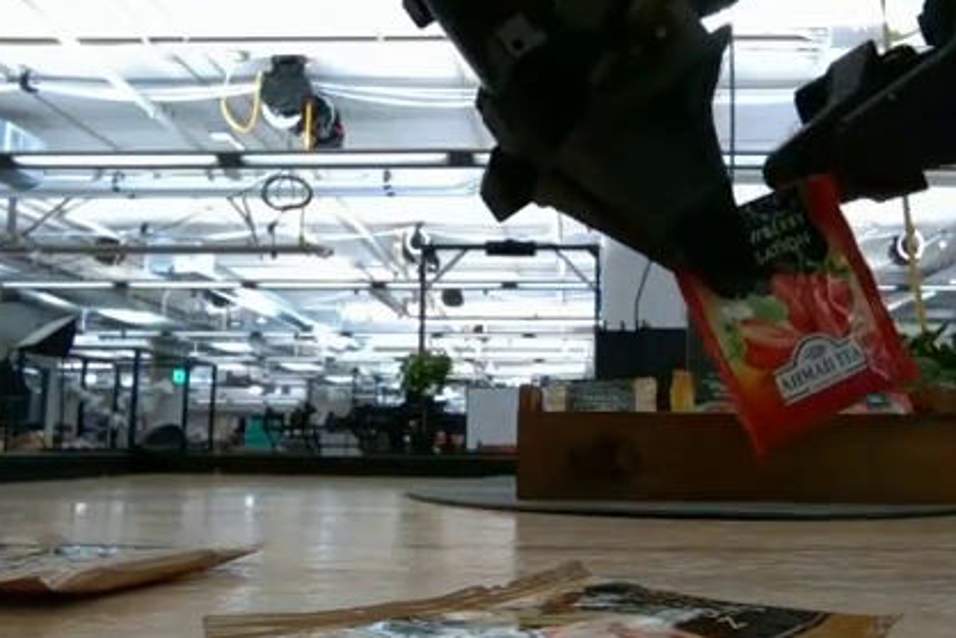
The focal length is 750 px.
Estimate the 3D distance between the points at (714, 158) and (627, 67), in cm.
4.1
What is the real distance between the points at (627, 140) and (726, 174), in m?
0.033
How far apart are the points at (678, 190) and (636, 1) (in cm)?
5.7
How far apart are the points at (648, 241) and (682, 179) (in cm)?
2.3
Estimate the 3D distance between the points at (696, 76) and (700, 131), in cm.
1.6
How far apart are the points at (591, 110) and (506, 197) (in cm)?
9.3
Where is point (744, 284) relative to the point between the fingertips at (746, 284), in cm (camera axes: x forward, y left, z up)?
-0.5, 0.2, -0.1
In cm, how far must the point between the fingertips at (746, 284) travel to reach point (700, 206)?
3.2
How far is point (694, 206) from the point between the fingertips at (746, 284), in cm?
3.3
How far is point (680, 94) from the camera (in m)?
0.222
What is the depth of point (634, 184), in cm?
21.9
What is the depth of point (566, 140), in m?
0.211
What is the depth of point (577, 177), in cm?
22.8
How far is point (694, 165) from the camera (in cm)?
22.9
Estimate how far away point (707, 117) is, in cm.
22.4
